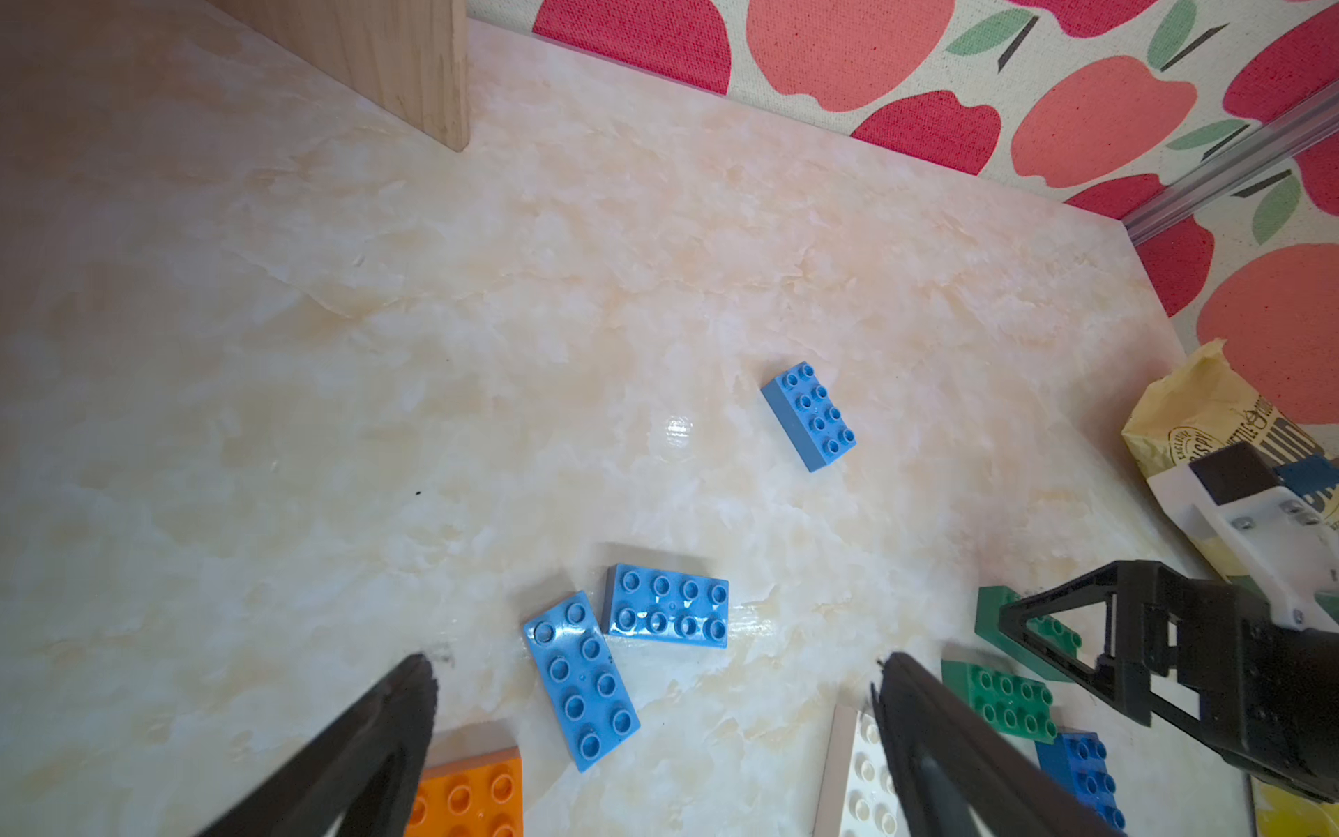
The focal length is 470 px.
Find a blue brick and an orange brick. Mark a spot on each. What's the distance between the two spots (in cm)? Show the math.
Blue brick: pixel (583, 684), depth ≈ 21.5 cm
Orange brick: pixel (467, 803), depth ≈ 18.8 cm
Gap across the image ≈ 5.1 cm
Depth gap = 21.5 - 18.8 = 2.7 cm
Total distance = √(gap across the image² + depth gap²) = √(5.1² + 2.7²) = 5.8 cm
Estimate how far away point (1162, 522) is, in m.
0.42
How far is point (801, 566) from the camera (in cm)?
29.3
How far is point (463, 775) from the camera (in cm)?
19.1
